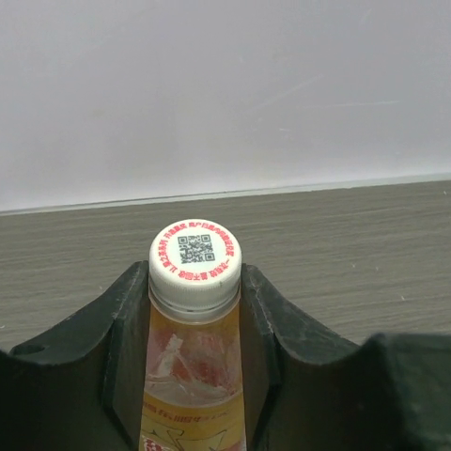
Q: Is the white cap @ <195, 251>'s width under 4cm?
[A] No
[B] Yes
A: B
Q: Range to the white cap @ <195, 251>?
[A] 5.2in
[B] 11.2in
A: A
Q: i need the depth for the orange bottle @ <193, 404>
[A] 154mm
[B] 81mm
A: A
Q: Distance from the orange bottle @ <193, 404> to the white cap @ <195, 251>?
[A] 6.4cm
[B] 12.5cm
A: A
